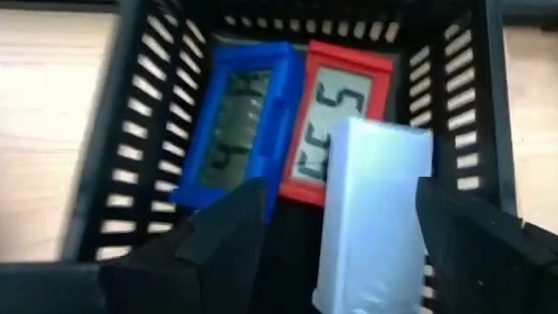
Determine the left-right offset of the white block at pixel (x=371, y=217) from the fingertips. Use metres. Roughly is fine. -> Right by 0.01 m.
